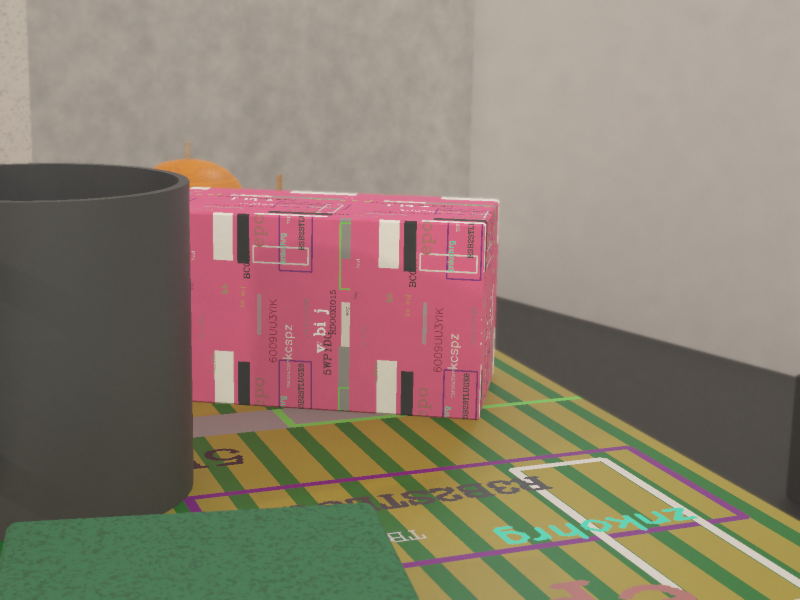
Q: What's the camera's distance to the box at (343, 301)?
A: 0.50m
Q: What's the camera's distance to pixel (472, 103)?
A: 4.52m
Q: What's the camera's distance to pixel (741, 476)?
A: 2.84m
